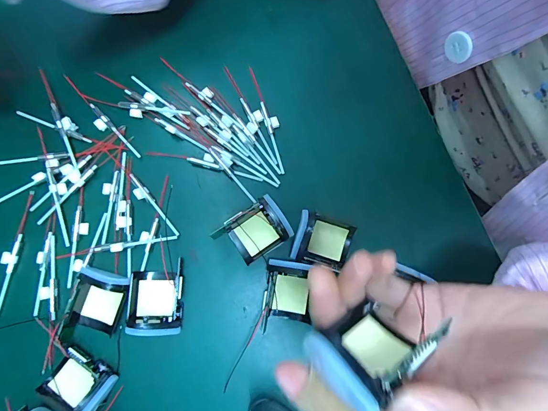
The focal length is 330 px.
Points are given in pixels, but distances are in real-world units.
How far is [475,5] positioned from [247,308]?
244mm

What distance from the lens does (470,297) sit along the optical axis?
16.0 centimetres

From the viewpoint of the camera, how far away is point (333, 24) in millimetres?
278

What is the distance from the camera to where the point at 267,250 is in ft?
0.783

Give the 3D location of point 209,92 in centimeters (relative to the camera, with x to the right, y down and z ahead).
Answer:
(-5.2, -9.0, 26.3)

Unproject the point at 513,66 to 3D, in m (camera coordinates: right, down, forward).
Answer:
(0.146, -0.085, 0.205)

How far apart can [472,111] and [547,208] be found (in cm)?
11.2

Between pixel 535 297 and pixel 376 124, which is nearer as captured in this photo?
pixel 535 297

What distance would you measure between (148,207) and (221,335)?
0.360ft

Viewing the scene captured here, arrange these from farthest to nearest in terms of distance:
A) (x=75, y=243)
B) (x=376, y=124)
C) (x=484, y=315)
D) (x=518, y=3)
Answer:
(x=376, y=124) > (x=75, y=243) > (x=518, y=3) > (x=484, y=315)

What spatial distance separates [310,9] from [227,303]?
0.821ft

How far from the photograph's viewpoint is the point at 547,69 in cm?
18.9

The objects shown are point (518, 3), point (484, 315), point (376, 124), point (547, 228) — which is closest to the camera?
point (484, 315)

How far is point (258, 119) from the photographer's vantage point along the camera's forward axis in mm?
260

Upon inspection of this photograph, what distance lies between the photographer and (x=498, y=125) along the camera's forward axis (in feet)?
0.873

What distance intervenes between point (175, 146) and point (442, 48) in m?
0.206

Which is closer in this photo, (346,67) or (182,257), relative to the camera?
(182,257)

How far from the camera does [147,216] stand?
0.244 metres

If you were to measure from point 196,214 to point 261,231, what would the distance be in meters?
0.051

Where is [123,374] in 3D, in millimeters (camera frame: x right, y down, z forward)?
(-107, 120, 226)

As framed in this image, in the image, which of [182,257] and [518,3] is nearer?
[518,3]

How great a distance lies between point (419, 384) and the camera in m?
0.113

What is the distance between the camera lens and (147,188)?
0.816 feet
